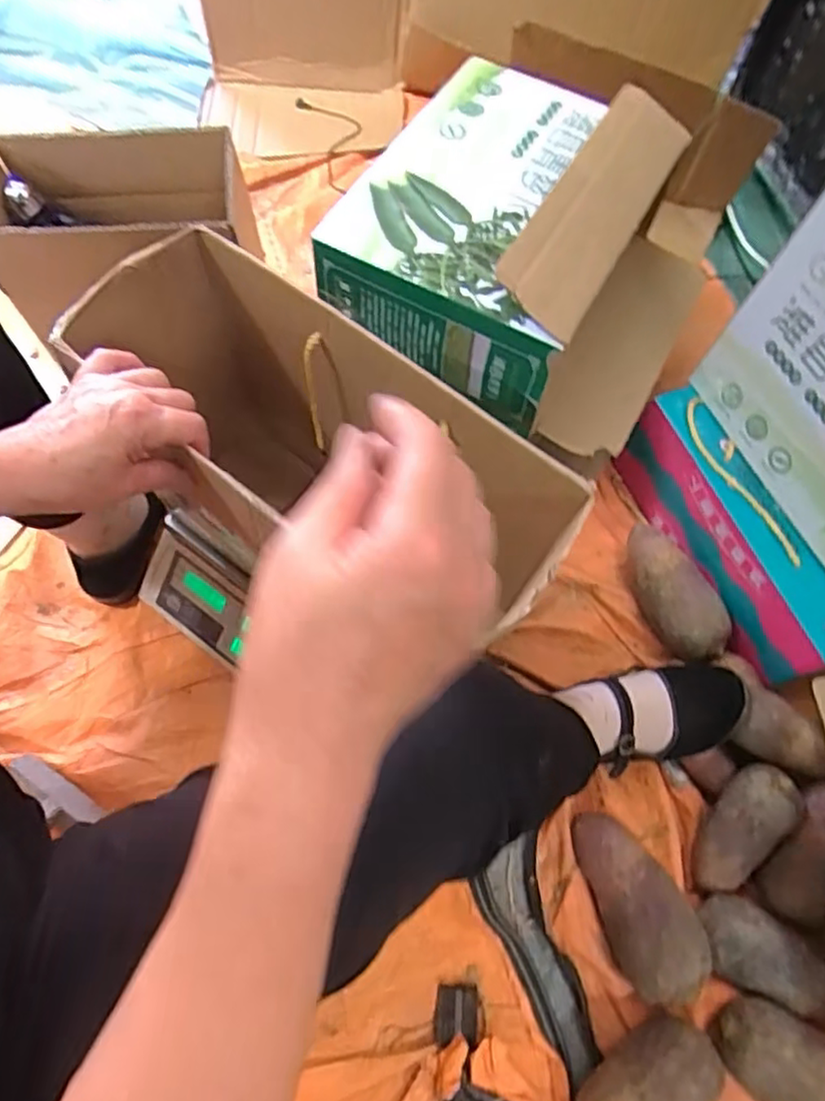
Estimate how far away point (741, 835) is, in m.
0.603
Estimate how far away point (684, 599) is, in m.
0.705
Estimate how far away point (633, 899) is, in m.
0.581
